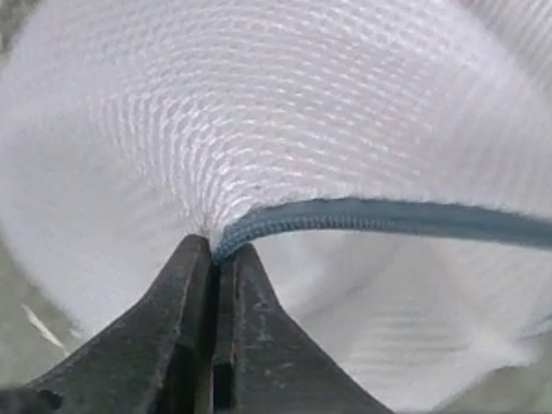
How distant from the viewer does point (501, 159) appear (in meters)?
0.178

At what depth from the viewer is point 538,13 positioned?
0.279m

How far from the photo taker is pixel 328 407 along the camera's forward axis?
0.076 m

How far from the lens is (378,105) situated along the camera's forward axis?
168mm

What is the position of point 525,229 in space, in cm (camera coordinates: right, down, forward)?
(5.7, 0.5, 18.5)

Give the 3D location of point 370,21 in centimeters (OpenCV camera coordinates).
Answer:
(2.1, -4.1, 17.3)

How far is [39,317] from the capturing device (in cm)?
34.0

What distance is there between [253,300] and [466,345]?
0.407 ft

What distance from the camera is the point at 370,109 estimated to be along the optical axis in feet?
0.546

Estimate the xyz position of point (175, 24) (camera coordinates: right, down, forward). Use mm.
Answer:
(-23, -41, 176)

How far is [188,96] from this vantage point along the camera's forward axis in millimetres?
167

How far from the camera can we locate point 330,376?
8.5 cm

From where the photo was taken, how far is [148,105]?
0.561 feet
